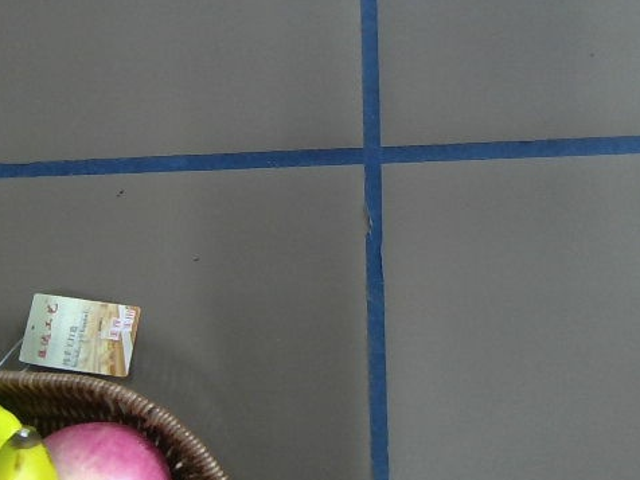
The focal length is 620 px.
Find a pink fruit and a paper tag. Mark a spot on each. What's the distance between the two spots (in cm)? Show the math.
Pink fruit: pixel (109, 473), depth ≈ 30.8 cm
Paper tag: pixel (80, 335), depth ≈ 37.7 cm
Gap across the image ≈ 6.8 cm
Depth gap = 37.7 - 30.8 = 6.9 cm
Straight-line distance = sqrt(gap across the image^2 + depth gap^2) = sqrt(6.8^2 + 6.9^2) = 9.7 cm
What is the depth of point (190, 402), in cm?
37.5
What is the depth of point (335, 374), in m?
0.364
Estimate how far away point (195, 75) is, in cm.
38.8
